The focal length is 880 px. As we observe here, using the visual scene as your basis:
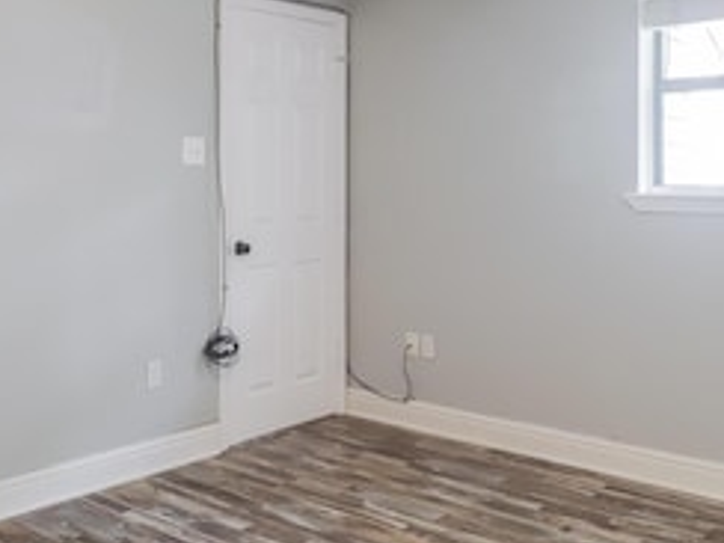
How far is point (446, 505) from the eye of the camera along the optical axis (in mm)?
3539

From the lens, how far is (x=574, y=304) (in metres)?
4.02

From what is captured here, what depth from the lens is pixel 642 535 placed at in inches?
131

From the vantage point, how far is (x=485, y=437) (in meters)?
4.33

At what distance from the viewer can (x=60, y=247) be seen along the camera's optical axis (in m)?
3.43

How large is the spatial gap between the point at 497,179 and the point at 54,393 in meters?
2.21

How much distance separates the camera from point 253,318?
4.31 m

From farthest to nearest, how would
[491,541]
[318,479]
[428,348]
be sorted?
[428,348] > [318,479] > [491,541]

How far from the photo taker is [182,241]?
155 inches

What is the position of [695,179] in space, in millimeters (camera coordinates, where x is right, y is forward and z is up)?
(1373, 3740, 396)

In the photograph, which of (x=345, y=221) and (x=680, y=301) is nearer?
(x=680, y=301)

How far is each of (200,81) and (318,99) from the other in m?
0.81

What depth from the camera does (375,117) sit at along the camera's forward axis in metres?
4.63

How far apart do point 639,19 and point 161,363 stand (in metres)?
2.54

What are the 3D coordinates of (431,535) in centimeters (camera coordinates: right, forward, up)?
(24, 325, -93)

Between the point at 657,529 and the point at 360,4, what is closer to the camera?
the point at 657,529

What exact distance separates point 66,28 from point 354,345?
7.53 ft

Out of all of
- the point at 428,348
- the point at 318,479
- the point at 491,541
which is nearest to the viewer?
the point at 491,541

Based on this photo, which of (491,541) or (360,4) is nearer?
(491,541)

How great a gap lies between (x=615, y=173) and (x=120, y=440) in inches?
94.6

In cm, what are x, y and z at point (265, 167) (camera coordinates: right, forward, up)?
(-49, 429, 52)

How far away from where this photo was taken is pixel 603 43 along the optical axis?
3.82 m

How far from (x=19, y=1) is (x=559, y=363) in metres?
2.77
